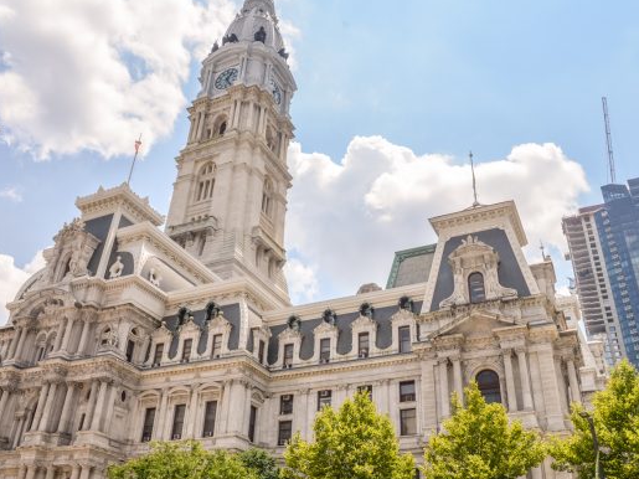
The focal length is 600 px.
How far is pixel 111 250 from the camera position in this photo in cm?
5660

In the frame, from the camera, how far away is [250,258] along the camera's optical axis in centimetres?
7259

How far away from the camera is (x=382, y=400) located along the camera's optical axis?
43.5m

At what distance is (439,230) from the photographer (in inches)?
1917

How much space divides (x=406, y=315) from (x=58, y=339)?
28.9 metres

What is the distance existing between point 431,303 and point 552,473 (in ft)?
46.7

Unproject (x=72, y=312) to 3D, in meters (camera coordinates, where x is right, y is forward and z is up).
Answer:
(-20.78, 50.82, -6.12)

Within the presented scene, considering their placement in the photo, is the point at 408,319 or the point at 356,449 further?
the point at 408,319

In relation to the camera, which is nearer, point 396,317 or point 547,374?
point 547,374

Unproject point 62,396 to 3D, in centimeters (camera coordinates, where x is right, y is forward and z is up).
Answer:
(-2048, 4813, -1253)

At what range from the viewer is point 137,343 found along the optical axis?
51.2m

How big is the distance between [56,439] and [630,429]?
128 ft

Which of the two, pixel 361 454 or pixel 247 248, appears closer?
pixel 361 454

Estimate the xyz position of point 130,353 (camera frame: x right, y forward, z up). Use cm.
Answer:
(-1586, 5069, -956)

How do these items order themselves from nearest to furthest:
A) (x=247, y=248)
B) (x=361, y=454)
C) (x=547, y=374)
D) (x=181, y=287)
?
1. (x=361, y=454)
2. (x=547, y=374)
3. (x=181, y=287)
4. (x=247, y=248)

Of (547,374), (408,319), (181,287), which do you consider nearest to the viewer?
(547,374)

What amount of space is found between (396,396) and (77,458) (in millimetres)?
23430

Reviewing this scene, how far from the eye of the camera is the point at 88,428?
45.1m

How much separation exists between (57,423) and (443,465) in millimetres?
31897

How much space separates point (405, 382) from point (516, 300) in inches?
394

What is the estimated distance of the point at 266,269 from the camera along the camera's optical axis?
77.4 m

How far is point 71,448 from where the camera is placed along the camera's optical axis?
43.9 metres

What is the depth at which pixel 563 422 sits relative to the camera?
121 ft
